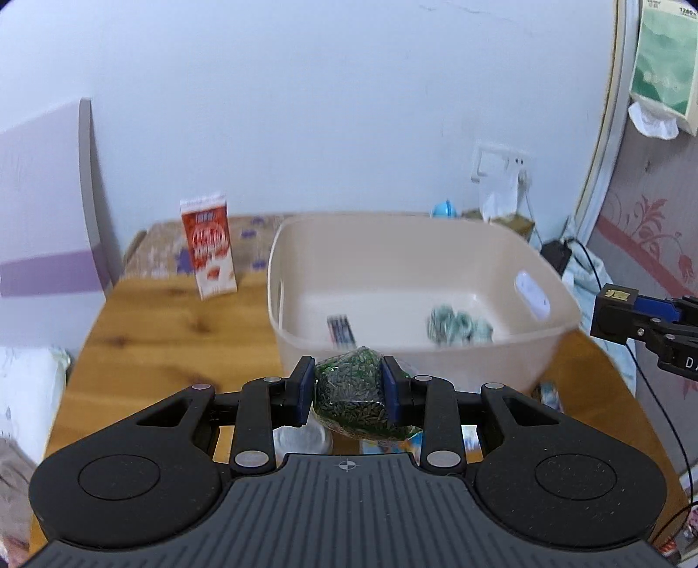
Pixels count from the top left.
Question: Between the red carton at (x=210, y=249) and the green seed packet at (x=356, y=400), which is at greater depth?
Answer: The red carton is further away.

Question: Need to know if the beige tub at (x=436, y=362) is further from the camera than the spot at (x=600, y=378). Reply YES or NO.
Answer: NO.

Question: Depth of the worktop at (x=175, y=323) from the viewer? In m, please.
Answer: Estimated at 0.365 metres.

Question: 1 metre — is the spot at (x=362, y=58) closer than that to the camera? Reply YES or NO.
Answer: YES.

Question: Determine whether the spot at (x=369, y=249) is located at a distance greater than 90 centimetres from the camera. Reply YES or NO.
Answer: NO.

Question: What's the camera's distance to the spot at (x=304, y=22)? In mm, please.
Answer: Maybe 407 millimetres.

